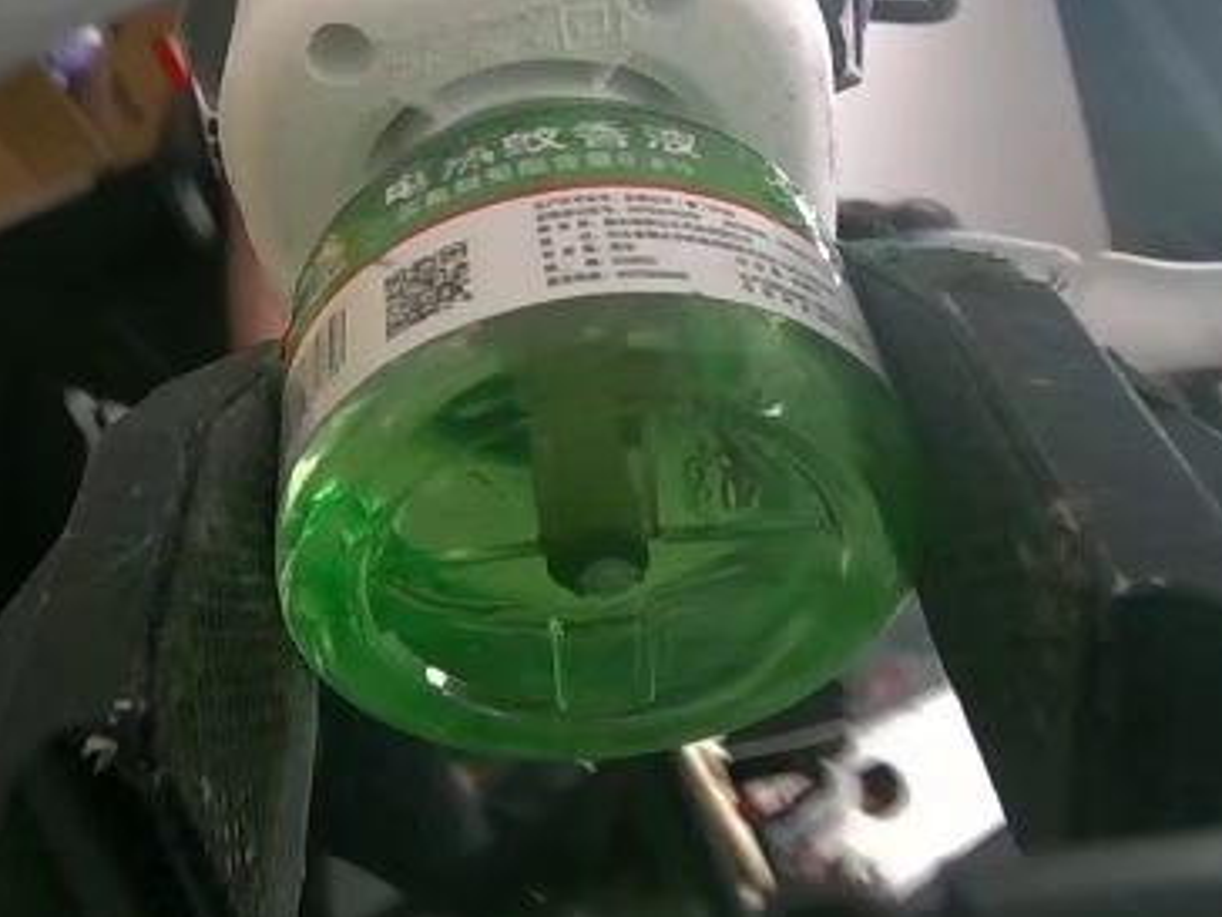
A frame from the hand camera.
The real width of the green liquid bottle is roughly 3.8 cm.
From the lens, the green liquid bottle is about 8.3 cm away.
